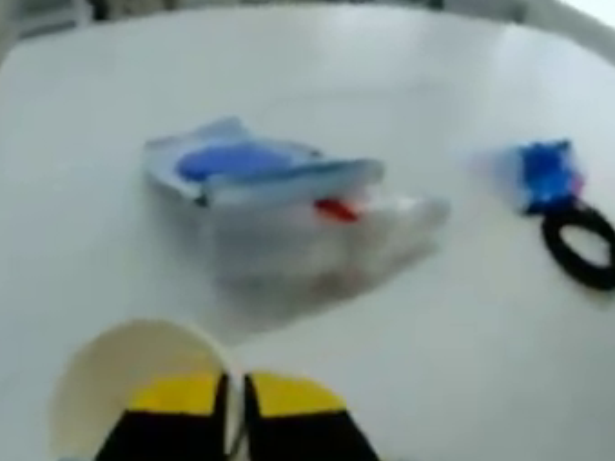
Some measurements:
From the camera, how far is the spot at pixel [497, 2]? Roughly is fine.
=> about 52 in
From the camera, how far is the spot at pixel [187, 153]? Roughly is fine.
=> about 11 in
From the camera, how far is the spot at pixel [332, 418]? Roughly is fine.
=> about 4 in
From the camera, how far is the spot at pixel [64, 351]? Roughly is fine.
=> about 7 in
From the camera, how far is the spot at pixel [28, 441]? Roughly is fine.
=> about 6 in
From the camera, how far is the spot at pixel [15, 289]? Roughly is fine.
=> about 8 in
